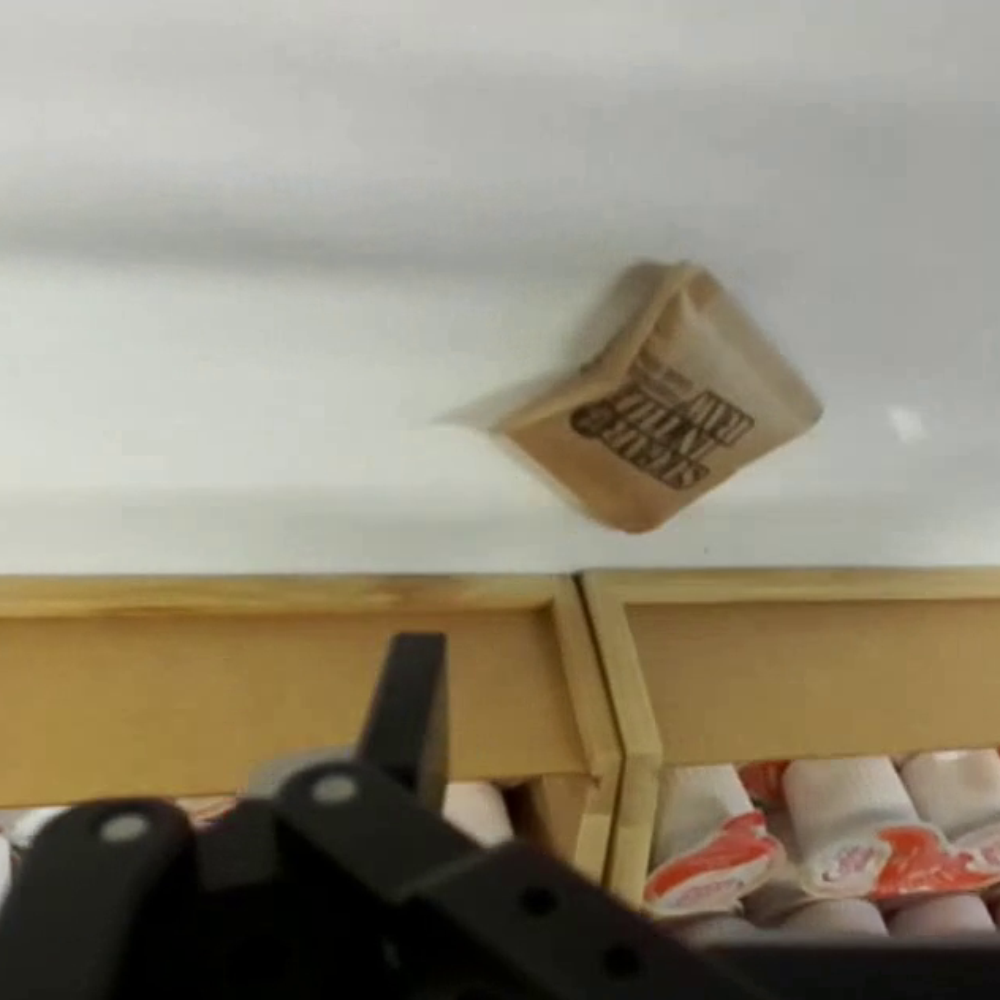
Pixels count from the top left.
Would you say the brown sachet at [668, 415] is wider than 7.2 cm?
no

In terms of depth, which comes first from the camera: the white desk at [37, 364] or the wooden rack at [875, 682]? Use a full sentence.
Looking at the white desk at [37, 364] and the wooden rack at [875, 682], what sits nearer the lens is the white desk.

At what distance from the camera does the brown sachet at [668, 415] appear, in cm? Use a full sentence.
Relative to the camera, the brown sachet at [668, 415] sits at a depth of 22.1 cm.

What is the Euclidean distance between the wooden rack at [875, 682] and the brown sachet at [668, 415], in cm? Use a full sentence.
distance from the wooden rack at [875, 682] to the brown sachet at [668, 415] is roughly 9.3 cm

